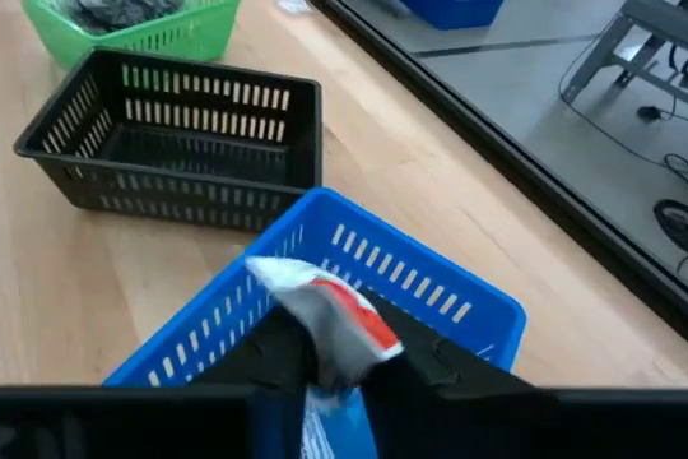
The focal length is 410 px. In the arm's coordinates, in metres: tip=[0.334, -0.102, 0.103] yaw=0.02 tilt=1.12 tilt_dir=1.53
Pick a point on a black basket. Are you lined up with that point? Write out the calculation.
Black basket: at (173, 139)
Spot straight below the gripper: (283, 433)
Error right in the picture ~ -0.083 m
Error up in the picture ~ 0.194 m
Picture right, in the arm's axes = (cos(yaw), sin(yaw)) = (cos(0.02), sin(0.02)) = (1.000, 0.020)
Picture up, in the arm's axes = (-sin(yaw), cos(yaw)) = (-0.020, 1.000)
Move = error right * picture right + error up * picture up = -0.083 * (1.000, 0.020) + 0.194 * (-0.020, 1.000) = (-0.087, 0.192) m
Goal = tip + move = (0.334, -0.102) + (-0.087, 0.192) = (0.247, 0.090) m
Distance to move = sqrt((-0.087)**2 + 0.192**2) = 0.211 m
Lined up (within 0.02 m)? 0.211 >= 0.02, so no
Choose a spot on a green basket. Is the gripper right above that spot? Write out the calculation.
Green basket: at (187, 36)
Spot straight below the gripper: (283, 433)
Error right in the picture ~ -0.085 m
Error up in the picture ~ 0.281 m
Picture right, in the arm's axes = (cos(yaw), sin(yaw)) = (cos(0.02), sin(0.02)) = (1.000, 0.020)
Picture up, in the arm's axes = (-sin(yaw), cos(yaw)) = (-0.020, 1.000)
Move = error right * picture right + error up * picture up = -0.085 * (1.000, 0.020) + 0.281 * (-0.020, 1.000) = (-0.091, 0.279) m
Goal = tip + move = (0.334, -0.102) + (-0.091, 0.279) = (0.243, 0.177) m
Distance to move = sqrt((-0.091)**2 + 0.279**2) = 0.293 m
Lined up (within 0.02 m)? 0.293 >= 0.02, so no
